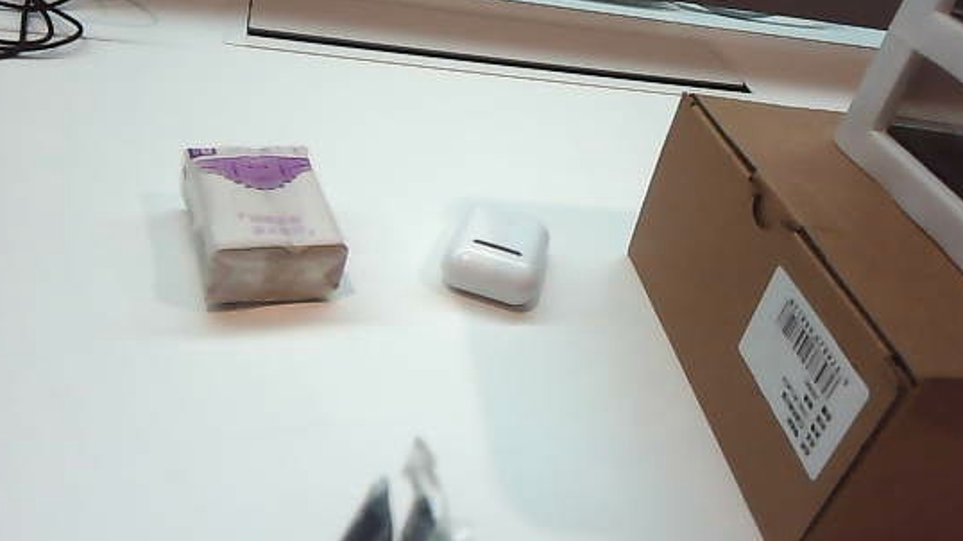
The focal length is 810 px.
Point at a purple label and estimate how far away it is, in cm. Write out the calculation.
Position in the image: (256, 172)
Edge pixels: (212, 172), (303, 172)
Span in pixels = 303 − 212 = 91 px
Actual span ≈ 3.7 cm
Depth = focal length × actual span / span in pixels = 810 × 3.7 / 91 = 32.9 cm
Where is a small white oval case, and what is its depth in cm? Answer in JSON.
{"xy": [496, 257], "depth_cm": 34.1}
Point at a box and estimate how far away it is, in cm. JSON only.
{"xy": [824, 360], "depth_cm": 25.2}
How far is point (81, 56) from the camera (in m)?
0.46
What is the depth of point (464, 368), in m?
0.32
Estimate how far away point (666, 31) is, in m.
0.70
